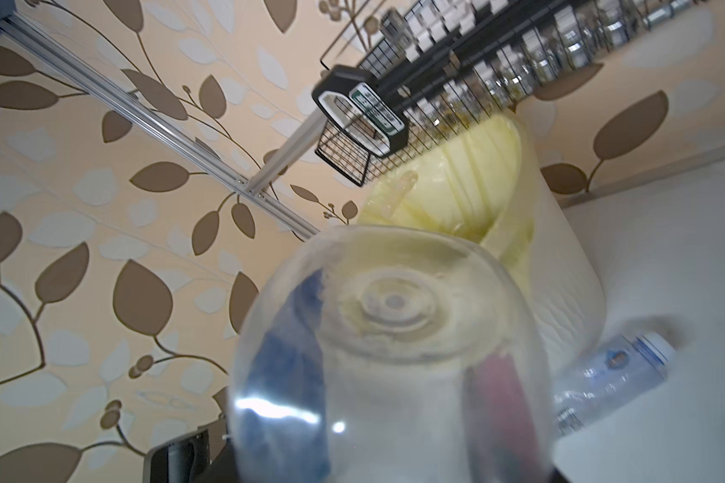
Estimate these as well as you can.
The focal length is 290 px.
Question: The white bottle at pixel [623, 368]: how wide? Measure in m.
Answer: 0.072 metres.

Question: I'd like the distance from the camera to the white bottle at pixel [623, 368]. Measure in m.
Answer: 0.326 metres.

